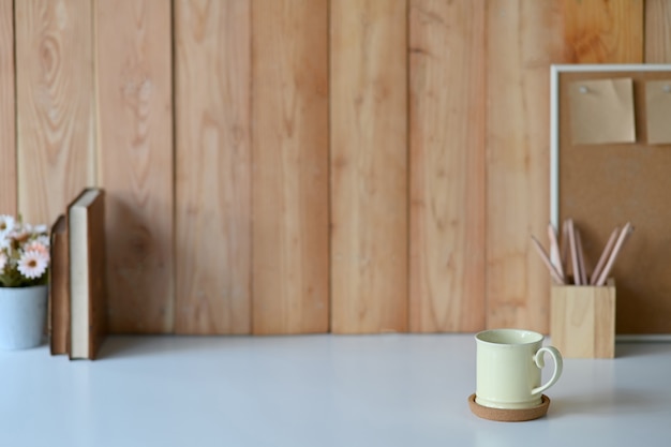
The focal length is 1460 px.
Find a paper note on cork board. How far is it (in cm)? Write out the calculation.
Pixel: (601, 112)
Edge pixels: (596, 80), (608, 143)
Size in pixels = sqrt((608 - 596)^2 + (143 - 80)^2) = 64 px
Real size ≈ 9.2 cm
Distance from the camera = focal length * real size / size in pixels = 1460 * 9.2 / 64 = 209.9 cm
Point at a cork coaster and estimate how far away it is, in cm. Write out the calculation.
Pixel: (509, 412)
Edge pixels: (471, 410), (547, 411)
Size in pixels = sqrt((547 - 471)^2 + (411 - 410)^2) = 76 px
Real size ≈ 9.2 cm
Distance from the camera = focal length * real size / size in pixels = 1460 * 9.2 / 76 = 176.7 cm
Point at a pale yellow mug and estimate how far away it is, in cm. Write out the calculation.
Pixel: (512, 368)
Edge pixels: (477, 402), (542, 336)
Size in pixels = sqrt((542 - 477)^2 + (402 - 336)^2) = 93 px
Real size ≈ 11.3 cm
Distance from the camera = focal length * real size / size in pixels = 1460 * 11.3 / 93 = 177.4 cm
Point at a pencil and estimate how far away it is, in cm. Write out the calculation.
Pixel: (573, 253)
Edge pixels: (569, 219), (578, 284)
Size in pixels = sqrt((578 - 569)^2 + (284 - 219)^2) = 66 px
Real size ≈ 9.4 cm
Distance from the camera = focal length * real size / size in pixels = 1460 * 9.4 / 66 = 207.9 cm
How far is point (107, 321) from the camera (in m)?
2.15
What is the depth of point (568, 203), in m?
2.12
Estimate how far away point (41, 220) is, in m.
2.12
